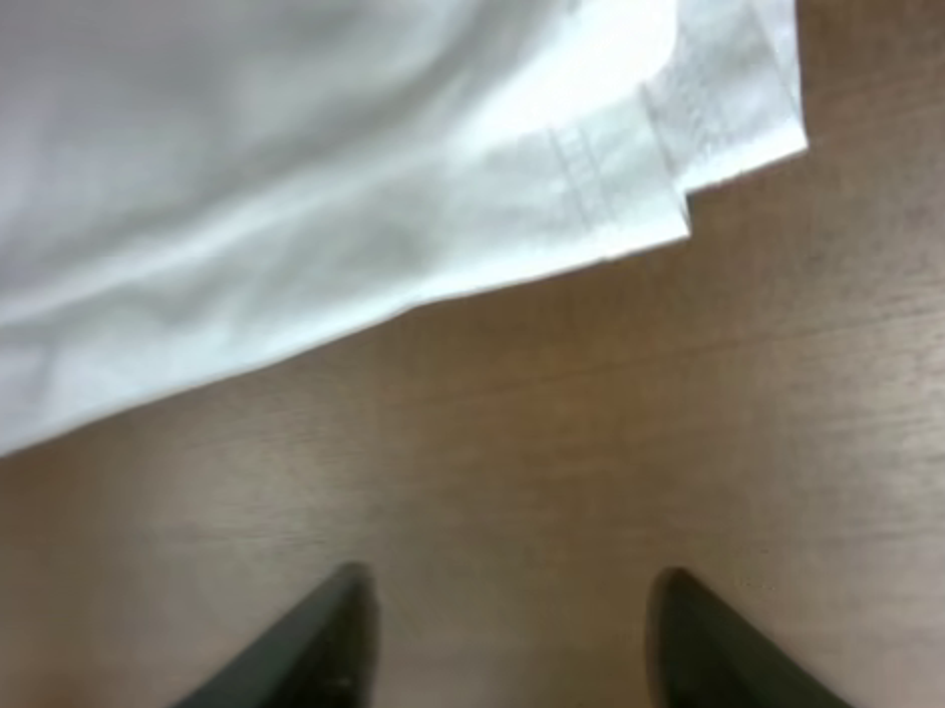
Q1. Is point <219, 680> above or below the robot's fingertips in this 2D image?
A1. Point <219, 680> appears below the robot's fingertips in the 2D image.

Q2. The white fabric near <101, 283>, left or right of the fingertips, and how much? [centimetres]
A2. Centering the tool tip on the white fabric near <101, 283> calls for a sideways translation of 12.2 centimetres to the left.

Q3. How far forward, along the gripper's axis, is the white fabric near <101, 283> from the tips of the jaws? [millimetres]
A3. The approach-axis offset between the TCP and the white fabric near <101, 283> is 110 millimetres.

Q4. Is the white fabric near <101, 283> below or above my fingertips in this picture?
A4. In the picture, the white fabric near <101, 283> is above the fingertips.

